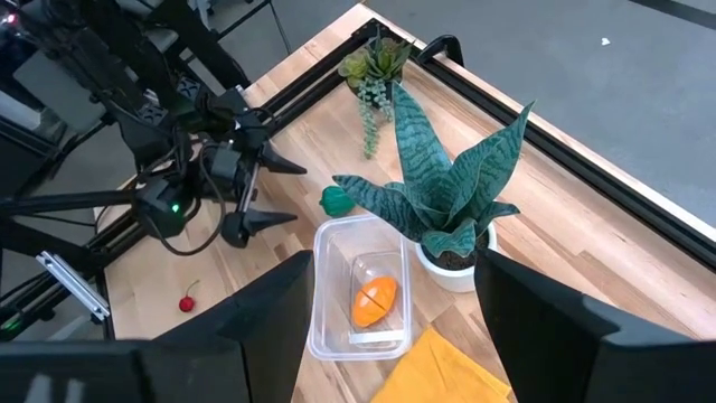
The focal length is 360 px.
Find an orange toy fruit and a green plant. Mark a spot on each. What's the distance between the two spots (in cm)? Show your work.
Orange toy fruit: pixel (374, 300), depth ~ 46.9 cm
Green plant: pixel (429, 213), depth ~ 35.1 cm
Gap in the image plane ~ 12.7 cm
Depth gap = 46.9 - 35.1 = 11.8 cm
Distance = sqrt(gap in the image plane**2 + depth gap**2) = sqrt(12.7**2 + 11.8**2) = 17.3 cm
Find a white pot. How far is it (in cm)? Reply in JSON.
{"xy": [455, 280], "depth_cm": 42.1}
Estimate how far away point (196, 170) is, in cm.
52.8
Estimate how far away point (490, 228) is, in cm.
41.8
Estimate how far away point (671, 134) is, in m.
1.31
